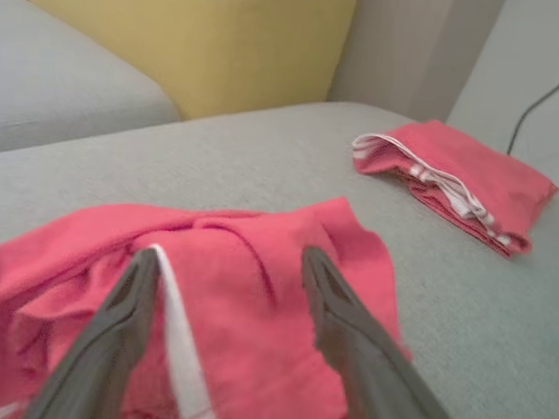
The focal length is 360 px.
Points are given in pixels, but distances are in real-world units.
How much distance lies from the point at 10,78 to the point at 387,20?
0.649 m

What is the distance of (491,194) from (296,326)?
318 mm

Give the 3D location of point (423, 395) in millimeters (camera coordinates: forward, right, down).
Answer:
(64, 25, 32)

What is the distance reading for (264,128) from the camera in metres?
0.447

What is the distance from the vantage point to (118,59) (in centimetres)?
68.6

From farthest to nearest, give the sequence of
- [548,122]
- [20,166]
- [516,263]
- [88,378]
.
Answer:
[548,122], [516,263], [20,166], [88,378]

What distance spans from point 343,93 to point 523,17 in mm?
374

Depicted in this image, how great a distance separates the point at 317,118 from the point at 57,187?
36.1 cm

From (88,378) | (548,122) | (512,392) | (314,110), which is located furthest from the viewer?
(548,122)

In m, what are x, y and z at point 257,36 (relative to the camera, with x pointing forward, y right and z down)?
(0.579, -0.036, -0.273)

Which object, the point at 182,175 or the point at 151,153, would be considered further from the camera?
the point at 151,153

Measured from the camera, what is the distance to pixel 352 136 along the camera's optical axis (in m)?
0.482

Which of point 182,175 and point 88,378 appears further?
point 182,175

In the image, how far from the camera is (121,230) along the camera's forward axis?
0.122 meters

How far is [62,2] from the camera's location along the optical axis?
3.065 ft

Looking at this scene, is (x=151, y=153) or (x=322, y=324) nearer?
(x=322, y=324)

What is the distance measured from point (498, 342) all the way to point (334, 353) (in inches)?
8.70

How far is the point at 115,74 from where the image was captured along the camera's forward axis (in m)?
0.595

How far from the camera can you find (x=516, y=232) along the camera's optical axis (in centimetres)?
32.8

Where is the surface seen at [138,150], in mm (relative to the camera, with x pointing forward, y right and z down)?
(340, -138, -58)

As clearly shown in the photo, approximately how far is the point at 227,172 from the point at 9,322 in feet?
0.785

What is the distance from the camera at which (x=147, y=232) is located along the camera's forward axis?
12.2 cm

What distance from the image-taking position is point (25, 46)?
57.1 centimetres
